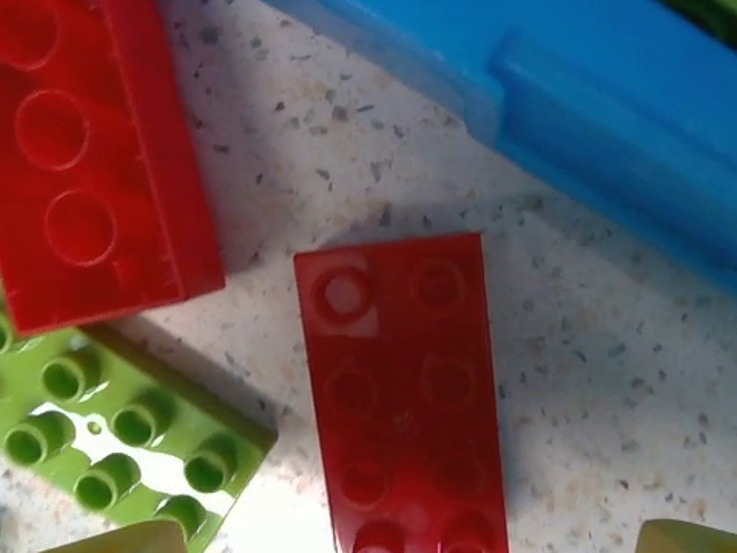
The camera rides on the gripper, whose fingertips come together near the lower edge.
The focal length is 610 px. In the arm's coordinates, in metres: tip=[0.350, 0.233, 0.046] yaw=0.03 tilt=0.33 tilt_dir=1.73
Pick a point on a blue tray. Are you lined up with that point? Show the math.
Blue tray: pixel (563, 67)
Where the gripper would land: (412, 510)
Offset right in the picture ≈ 0.017 m
Offset up in the picture ≈ 0.065 m
Picture right, in the arm's axes = (cos(yaw), sin(yaw)) = (cos(0.03), sin(0.03)) = (1.000, 0.030)
Picture up, in the arm's axes = (-sin(yaw), cos(yaw)) = (-0.030, 1.000)
Move = offset right × picture right + offset up × picture up = 0.017 × (1.000, 0.030) + 0.065 × (-0.030, 1.000) = (0.015, 0.066) m
Target = tip + move = (0.350, 0.233) + (0.015, 0.066) = (0.365, 0.299) m
Distance to move = √(0.015² + 0.066²) = 0.068 m
Lined up (within 0.02 m)? 0.068 ≥ 0.02, so no
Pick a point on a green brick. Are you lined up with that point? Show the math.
Green brick: pixel (80, 408)
Where the gripper would land: (412, 510)
Offset right in the picture ≈ -0.065 m
Offset up in the picture ≈ 0.016 m
Picture right, in the arm's axes = (cos(yaw), sin(yaw)) = (cos(0.03), sin(0.03)) = (1.000, 0.030)
Picture up, in the arm's axes = (-sin(yaw), cos(yaw)) = (-0.030, 1.000)
Move = offset right × picture right + offset up × picture up = -0.065 × (1.000, 0.030) + 0.016 × (-0.030, 1.000) = (-0.065, 0.014) m
Target = tip + move = (0.350, 0.233) + (-0.065, 0.014) = (0.285, 0.247) m
Distance to move = √((-0.065)² + 0.014²) = 0.066 m
Lined up (within 0.02 m)? 0.066 ≥ 0.02, so no
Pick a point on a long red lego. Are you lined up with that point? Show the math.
Long red lego: pixel (392, 311)
Where the gripper would land: (412, 510)
Offset right in the picture ≈ -0.003 m
Offset up in the picture ≈ 0.036 m
Picture right, in the arm's axes = (cos(yaw), sin(yaw)) = (cos(0.03), sin(0.03)) = (1.000, 0.030)
Picture up, in the arm's axes = (-sin(yaw), cos(yaw)) = (-0.030, 1.000)
Move = offset right × picture right + offset up × picture up = -0.003 × (1.000, 0.030) + 0.036 × (-0.030, 1.000) = (-0.004, 0.036) m
Target = tip + move = (0.350, 0.233) + (-0.004, 0.036) = (0.346, 0.269) m
Distance to move = √((-0.004)² + 0.036²) = 0.036 m
Lined up (within 0.02 m)? 0.036 ≥ 0.02, so no
